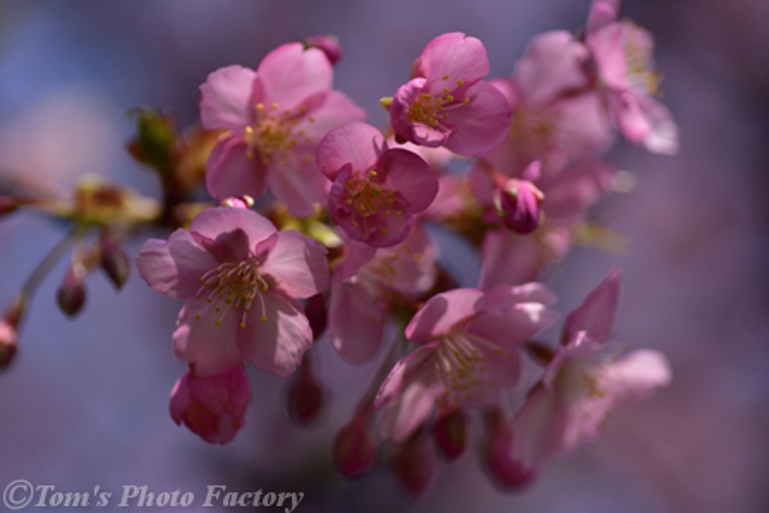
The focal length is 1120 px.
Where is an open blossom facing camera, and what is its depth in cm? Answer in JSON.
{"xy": [237, 290], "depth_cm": 16.8}
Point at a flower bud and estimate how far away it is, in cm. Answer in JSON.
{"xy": [211, 404], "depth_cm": 16.2}
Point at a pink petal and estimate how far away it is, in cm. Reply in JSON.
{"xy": [407, 395], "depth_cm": 18.0}
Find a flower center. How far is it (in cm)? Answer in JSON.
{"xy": [466, 366], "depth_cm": 17.9}
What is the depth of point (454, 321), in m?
0.176
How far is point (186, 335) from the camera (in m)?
0.162
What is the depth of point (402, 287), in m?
0.182
